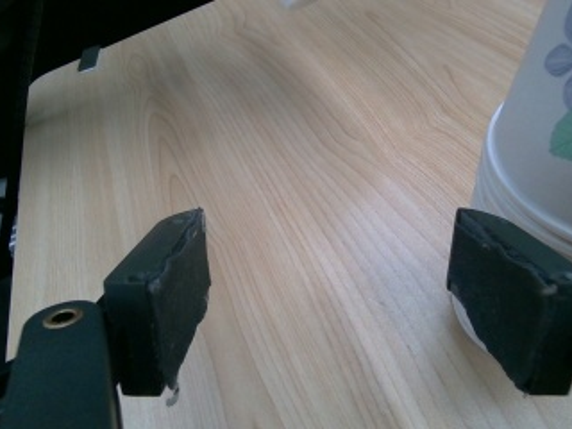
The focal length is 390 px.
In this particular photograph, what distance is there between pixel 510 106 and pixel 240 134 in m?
0.23

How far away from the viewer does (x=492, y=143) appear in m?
0.11

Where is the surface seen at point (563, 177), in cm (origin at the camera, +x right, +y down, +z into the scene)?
(6.4, -0.8, 8.7)

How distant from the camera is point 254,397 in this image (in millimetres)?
184

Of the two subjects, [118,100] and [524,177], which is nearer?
[524,177]

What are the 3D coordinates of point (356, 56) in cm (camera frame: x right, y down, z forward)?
(6.1, -13.6, 33.2)

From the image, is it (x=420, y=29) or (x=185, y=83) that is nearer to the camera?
(x=420, y=29)

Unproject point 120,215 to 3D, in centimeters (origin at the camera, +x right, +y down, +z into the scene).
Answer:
(-11.9, 0.1, 28.2)

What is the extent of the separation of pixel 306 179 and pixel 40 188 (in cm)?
22.6

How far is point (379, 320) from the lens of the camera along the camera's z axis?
0.628 feet

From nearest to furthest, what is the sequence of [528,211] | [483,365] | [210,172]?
[528,211]
[483,365]
[210,172]

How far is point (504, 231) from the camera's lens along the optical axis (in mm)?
86

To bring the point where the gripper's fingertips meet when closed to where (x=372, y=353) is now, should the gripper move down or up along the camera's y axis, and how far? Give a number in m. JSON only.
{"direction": "down", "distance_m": 0.057}

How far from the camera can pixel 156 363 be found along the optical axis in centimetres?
7.2

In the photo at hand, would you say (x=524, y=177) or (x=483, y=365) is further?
(x=483, y=365)

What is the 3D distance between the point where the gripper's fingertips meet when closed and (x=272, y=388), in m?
0.11

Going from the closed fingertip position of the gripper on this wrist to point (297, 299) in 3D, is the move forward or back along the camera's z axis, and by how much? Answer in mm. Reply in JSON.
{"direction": "forward", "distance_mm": 97}

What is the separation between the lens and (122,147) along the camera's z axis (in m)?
0.33

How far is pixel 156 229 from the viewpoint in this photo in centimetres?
9.3

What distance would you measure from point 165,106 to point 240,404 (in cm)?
26.7

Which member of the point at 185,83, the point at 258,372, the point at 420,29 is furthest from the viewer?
the point at 185,83

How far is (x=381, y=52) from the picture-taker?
0.33 m

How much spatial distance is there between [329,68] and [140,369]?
1.001 ft

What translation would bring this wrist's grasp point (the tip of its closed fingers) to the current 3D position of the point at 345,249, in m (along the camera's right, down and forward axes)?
(0.022, 0.011, 0.109)

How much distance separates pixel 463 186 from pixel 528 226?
14.3cm

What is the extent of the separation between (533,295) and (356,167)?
0.19 meters

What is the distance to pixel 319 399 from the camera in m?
0.18
